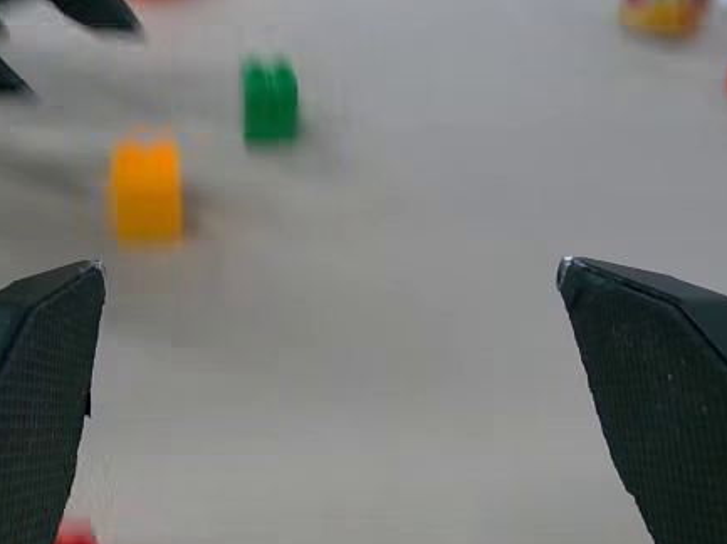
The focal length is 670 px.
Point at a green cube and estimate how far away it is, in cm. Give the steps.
Location: (269, 86)
Endpoints: (270, 66), (270, 140)
Size in the image = 140 - 66 = 74 px
Real size ~ 4.0 cm
Depth = focal length * real size / size in the image = 670 * 4.0 / 74 = 36.2 cm
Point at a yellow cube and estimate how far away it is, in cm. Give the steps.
Location: (146, 167)
Endpoints: (109, 188), (180, 188)
Size in the image = 180 - 109 = 71 px
Real size ~ 3.0 cm
Depth = focal length * real size / size in the image = 670 * 3.0 / 71 = 28.3 cm
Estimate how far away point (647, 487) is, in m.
0.080
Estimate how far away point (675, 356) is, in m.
0.074
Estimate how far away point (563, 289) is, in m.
0.102
